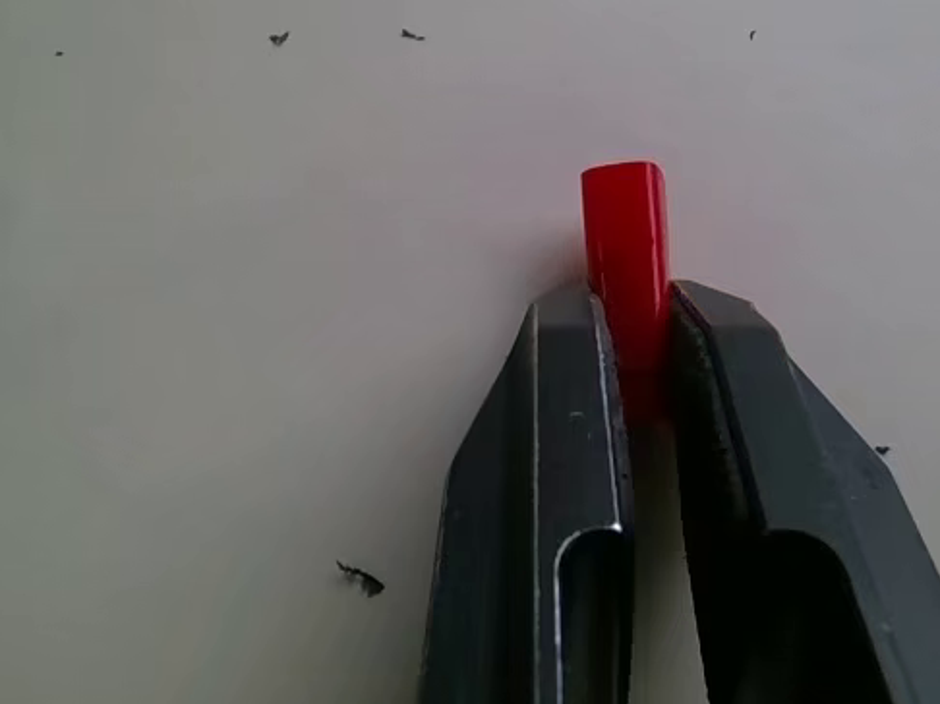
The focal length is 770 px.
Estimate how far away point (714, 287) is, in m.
0.095
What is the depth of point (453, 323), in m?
0.098
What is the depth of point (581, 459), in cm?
6.2
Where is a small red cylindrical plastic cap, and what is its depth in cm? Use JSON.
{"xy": [623, 194], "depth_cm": 10.0}
